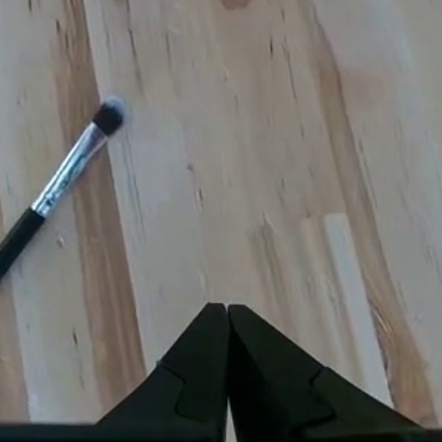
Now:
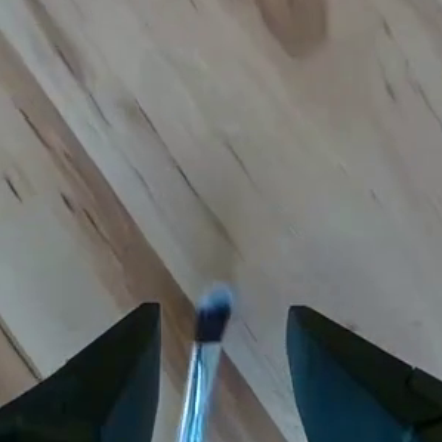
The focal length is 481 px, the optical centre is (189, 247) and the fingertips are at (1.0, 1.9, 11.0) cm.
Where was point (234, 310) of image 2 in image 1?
[125, 126]
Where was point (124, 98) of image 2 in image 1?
out of view
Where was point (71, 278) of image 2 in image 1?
[38, 68]
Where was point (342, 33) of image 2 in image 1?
[257, 7]
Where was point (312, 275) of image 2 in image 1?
[180, 125]
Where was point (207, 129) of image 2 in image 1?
[159, 24]
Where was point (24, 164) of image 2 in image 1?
out of view
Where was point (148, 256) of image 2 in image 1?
[90, 76]
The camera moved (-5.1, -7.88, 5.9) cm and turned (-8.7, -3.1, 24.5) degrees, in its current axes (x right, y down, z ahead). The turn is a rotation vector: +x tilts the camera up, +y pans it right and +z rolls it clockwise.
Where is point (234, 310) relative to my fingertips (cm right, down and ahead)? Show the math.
In image 1: (125, 126)
Lens distortion: small
Without the rotation = (125, 126) rotated by (8.7, 3.1, -24.5) degrees = (87, 83)
Disparity in y = 83 - 310 = -227 px
Pixels from centre = 83 - 247 = -164 px
Depth = (focal length * move down - pixels from centre * move ahead) / disparity = (481 * (-7.88) - (-164) * 5.9) / (-227) = (-3790.28 - (-967.6)) / (-227) = -2822.68 / (-227) = 12.4 cm
Right of the camera = (x - centre x) * depth / focal length = (234 - 189) * 12.4 / 481 = 1.2 cm
Down from the camera = (y - centre y) * depth / focal length = (310 - 247) * 12.4 / 481 = 1.6 cm
From the fingertips = (right, down, depth) - fingertips = (1.2, 1.6, 12.4) - (1.0, 1.9, 11.0) = (0.2, -0.3, 1.4) cm
Would the fingertips close on that exact spot? maybe
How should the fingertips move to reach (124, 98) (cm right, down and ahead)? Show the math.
In image 1: out of view, so can't triangulate
Depth ~ 12.6 cm
Right of the camera = (x - centre x) * depth / focal length = (124 - 189) * 12.6 / 481 = -1.7 cm
Down from the camera = (y - centre y) * depth / focal length = (98 - 247) * 12.6 / 481 = -3.9 cm
From the fingertips = (right, down, depth) - fingertips = (-1.7, -3.9, 12.6) - (1.0, 1.9, 11.0) = (-2.7, -5.8, 1.6) cm
Would the fingertips close on that exact spot? no
